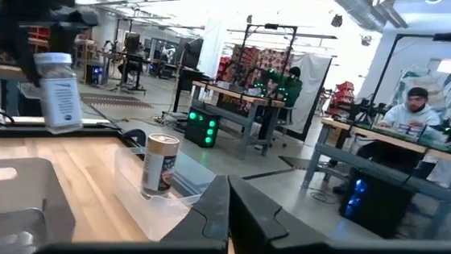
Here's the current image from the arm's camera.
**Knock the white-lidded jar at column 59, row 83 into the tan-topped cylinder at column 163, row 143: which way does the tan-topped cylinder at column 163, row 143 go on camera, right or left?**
right

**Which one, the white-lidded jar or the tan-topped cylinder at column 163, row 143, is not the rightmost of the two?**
the white-lidded jar

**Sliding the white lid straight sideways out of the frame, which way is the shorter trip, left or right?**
left

